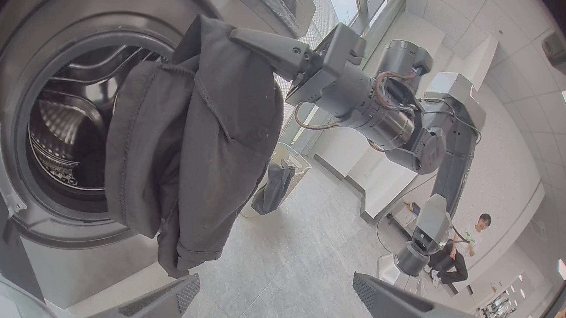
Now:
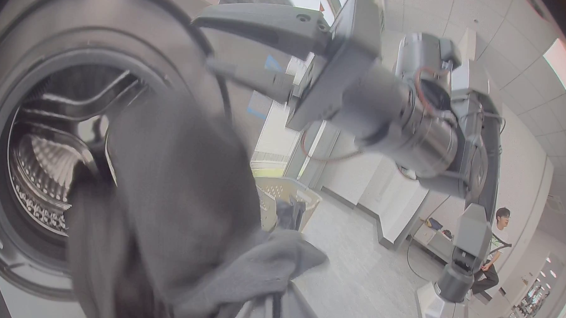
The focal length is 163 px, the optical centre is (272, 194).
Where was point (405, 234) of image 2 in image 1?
[386, 212]
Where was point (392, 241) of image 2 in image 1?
[372, 216]
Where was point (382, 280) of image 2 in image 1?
[357, 249]
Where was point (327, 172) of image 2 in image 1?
[321, 142]
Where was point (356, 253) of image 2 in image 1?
[337, 221]
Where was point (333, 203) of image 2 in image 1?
[323, 172]
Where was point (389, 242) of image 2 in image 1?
[369, 217]
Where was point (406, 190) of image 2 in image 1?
[394, 172]
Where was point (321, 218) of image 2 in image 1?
[309, 185]
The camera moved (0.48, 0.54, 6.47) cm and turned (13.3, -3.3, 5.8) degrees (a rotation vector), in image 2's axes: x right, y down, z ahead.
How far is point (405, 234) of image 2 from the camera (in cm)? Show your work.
In image 1: (386, 212)
Lens distortion: too large to triangulate
Depth by eye ≈ 138.6 cm
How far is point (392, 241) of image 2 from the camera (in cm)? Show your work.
In image 1: (372, 216)
Lens distortion: too large to triangulate
Depth by eye ≈ 145.5 cm
